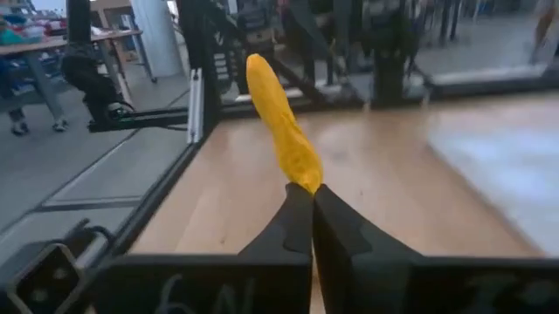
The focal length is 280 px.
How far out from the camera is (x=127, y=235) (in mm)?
285

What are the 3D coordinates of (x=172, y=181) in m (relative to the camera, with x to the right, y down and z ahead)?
(-0.143, 0.037, 0.380)

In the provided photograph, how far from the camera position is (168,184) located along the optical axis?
0.370 metres

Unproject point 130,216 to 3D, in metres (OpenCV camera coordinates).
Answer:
(-0.165, 0.070, 0.314)

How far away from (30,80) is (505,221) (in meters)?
4.484

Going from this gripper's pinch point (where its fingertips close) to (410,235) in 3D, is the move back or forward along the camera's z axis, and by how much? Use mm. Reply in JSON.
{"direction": "forward", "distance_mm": 138}

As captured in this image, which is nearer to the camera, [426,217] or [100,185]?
[426,217]

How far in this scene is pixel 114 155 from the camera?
2.649 metres

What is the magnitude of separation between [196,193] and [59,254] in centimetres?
15.8

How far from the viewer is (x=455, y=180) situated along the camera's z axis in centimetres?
30.8

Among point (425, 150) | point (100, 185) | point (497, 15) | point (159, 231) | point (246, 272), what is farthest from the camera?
point (497, 15)

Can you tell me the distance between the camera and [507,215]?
24.4cm

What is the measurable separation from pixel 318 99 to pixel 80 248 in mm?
448

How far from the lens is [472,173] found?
0.993 feet

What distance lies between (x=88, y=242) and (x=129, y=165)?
2407 mm

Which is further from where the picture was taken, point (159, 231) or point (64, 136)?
point (64, 136)

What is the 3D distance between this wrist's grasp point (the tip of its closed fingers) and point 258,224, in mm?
184

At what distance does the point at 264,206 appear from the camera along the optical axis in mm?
309

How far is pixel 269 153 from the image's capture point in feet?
1.396

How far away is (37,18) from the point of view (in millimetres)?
3310

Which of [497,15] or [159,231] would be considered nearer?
[159,231]

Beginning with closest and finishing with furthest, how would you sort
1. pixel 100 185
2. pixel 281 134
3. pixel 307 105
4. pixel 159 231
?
pixel 281 134, pixel 159 231, pixel 307 105, pixel 100 185

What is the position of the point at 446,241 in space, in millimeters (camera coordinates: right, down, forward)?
(141, 73, 236)

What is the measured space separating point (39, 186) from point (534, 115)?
2.913 metres

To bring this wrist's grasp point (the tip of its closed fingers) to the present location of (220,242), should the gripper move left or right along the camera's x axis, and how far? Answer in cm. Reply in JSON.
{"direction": "left", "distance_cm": 6.5}

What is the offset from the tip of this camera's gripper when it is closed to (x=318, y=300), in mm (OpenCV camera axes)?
(18, 86, 91)

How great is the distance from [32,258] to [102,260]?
0.071 meters
